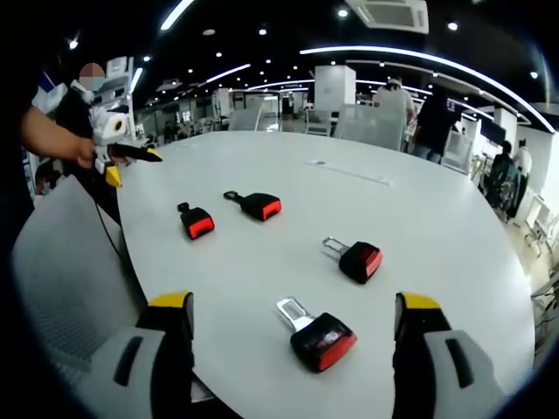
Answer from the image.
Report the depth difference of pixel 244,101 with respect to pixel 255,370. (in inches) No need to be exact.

Pixel 244,101 sits 232 in further back.

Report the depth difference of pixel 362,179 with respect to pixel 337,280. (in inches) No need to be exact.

Pixel 362,179 sits 11 in further back.

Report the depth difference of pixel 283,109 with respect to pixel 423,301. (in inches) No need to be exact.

Pixel 283,109 sits 236 in further back.

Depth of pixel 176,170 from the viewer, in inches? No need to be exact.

Close to 25 in.

